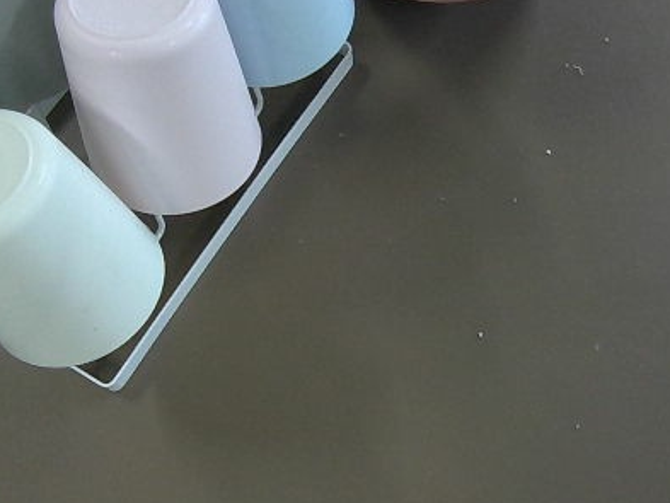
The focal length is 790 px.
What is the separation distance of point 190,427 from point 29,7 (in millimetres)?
203

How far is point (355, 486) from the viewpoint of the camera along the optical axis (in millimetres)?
381

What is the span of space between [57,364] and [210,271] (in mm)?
118

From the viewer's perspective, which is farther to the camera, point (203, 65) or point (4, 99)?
point (4, 99)

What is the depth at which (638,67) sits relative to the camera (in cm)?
45.0

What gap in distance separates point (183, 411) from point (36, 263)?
14.6 cm

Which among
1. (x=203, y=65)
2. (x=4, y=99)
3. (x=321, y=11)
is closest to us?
(x=203, y=65)

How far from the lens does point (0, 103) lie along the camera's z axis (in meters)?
0.375

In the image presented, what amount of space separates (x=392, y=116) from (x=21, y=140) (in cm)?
22.4

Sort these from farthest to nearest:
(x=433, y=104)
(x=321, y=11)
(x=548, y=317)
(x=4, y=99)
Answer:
1. (x=433, y=104)
2. (x=548, y=317)
3. (x=4, y=99)
4. (x=321, y=11)

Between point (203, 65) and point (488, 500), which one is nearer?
point (203, 65)

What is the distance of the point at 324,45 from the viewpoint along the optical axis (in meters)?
0.358

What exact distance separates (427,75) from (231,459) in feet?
0.775

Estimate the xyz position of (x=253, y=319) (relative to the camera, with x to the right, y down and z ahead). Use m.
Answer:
(-0.042, 0.035, 0.412)

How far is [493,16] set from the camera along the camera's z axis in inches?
18.33

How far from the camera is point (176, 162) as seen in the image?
0.321 meters

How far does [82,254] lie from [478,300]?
0.677ft

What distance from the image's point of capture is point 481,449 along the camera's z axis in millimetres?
384

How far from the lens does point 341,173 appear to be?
0.437 m

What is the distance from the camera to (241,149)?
0.337 meters

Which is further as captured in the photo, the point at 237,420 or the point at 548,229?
the point at 548,229

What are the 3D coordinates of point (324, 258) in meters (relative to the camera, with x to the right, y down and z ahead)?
(-0.005, 0.004, 0.421)

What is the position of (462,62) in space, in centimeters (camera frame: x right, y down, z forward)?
(7.3, -10.8, 45.6)
